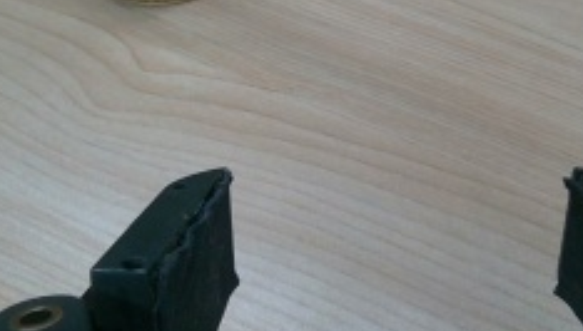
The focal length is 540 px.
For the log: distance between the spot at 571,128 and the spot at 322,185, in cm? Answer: 10.1 centimeters
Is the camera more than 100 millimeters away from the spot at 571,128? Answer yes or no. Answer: yes
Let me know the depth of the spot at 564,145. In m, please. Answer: 0.198 meters
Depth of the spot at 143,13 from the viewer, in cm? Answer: 26.1 centimeters
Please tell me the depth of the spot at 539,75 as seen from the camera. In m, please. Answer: 0.218 meters
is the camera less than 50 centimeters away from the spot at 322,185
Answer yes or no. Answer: yes
